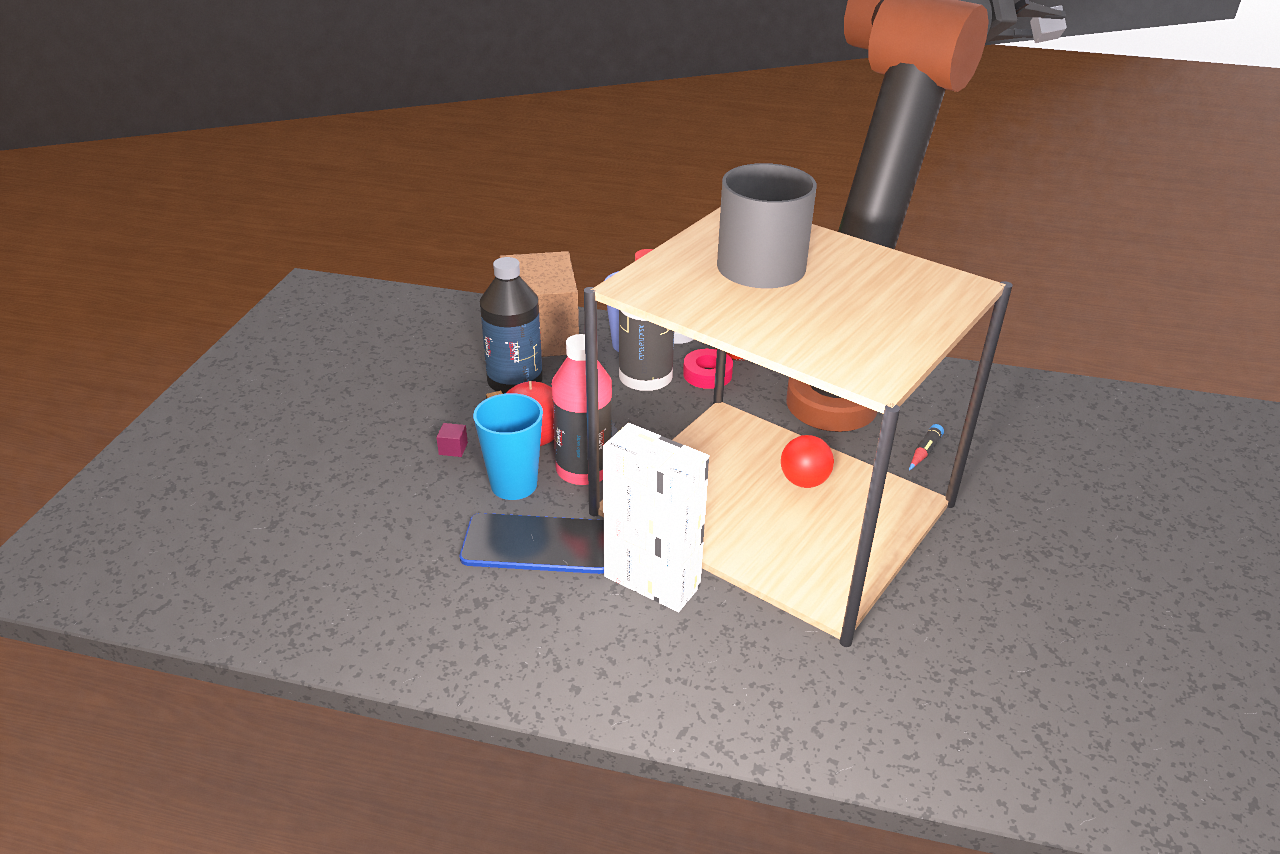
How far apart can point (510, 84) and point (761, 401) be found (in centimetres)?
354.6

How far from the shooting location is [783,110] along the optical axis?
436.0cm

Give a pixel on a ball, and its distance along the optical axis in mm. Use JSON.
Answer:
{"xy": [807, 461], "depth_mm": 1084}

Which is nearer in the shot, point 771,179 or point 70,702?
point 771,179

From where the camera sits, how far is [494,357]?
1239 mm

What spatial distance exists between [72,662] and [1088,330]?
2.691 meters

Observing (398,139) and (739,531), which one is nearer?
(739,531)

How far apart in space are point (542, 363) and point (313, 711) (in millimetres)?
961

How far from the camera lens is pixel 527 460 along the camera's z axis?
1.080 meters

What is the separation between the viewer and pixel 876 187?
1091mm

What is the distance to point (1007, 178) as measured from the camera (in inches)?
150.89

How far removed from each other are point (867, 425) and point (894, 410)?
0.439 meters

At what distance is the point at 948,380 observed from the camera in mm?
1302

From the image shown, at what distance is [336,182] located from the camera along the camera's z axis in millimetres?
3732

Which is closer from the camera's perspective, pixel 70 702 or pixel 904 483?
pixel 904 483

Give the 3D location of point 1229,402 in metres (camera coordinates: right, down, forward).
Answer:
(0.726, -0.030, 1.272)

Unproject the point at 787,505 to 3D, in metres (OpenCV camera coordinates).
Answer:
(0.157, 0.083, 1.097)

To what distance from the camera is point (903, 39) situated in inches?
40.90

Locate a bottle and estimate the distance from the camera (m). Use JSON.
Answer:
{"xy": [510, 328], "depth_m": 1.208}
